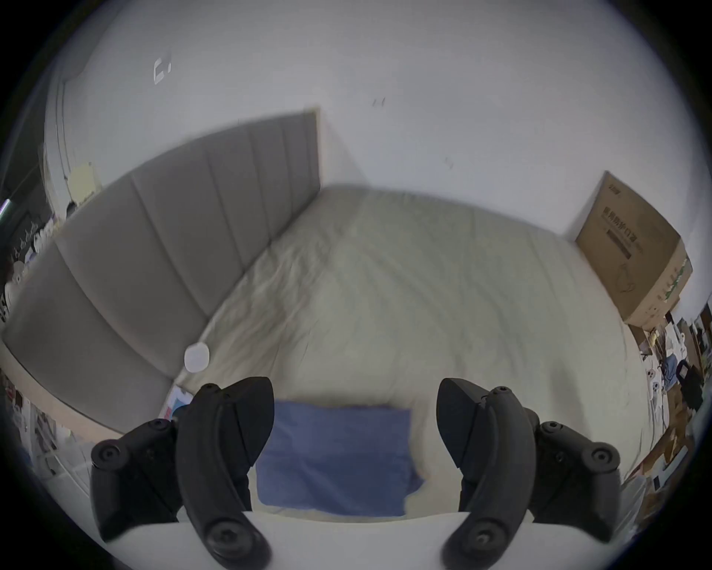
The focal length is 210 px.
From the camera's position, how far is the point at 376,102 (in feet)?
2.192

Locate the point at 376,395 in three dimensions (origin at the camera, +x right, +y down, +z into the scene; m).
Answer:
(0.034, 0.184, 0.322)

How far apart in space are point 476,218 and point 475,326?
0.579 metres

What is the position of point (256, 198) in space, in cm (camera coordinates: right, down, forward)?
(-27.2, -23.9, 50.4)

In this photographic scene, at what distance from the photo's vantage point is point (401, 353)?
0.377 metres

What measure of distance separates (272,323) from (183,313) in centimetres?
19.5

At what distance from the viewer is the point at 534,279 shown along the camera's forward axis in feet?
1.713

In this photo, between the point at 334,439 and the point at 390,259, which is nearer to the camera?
the point at 334,439

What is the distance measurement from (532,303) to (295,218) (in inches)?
32.89

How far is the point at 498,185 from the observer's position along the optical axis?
2.558 feet

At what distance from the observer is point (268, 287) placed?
0.487 m

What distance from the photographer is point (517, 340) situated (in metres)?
0.383

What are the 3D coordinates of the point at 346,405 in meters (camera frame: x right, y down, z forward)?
(-0.017, 0.196, 0.312)

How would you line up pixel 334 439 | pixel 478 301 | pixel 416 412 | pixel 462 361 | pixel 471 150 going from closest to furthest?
pixel 334 439 < pixel 416 412 < pixel 462 361 < pixel 478 301 < pixel 471 150

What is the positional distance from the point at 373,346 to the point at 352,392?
9.8 centimetres

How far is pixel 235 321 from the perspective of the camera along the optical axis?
41.4cm

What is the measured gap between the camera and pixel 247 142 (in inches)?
15.66

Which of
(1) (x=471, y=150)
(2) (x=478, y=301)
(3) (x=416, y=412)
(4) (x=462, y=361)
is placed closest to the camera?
(3) (x=416, y=412)

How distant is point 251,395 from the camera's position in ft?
0.260

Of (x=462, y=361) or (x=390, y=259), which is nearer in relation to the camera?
(x=462, y=361)

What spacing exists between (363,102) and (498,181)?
0.709 meters

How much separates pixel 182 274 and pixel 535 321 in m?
0.817

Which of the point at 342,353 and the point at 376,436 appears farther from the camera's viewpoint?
the point at 342,353
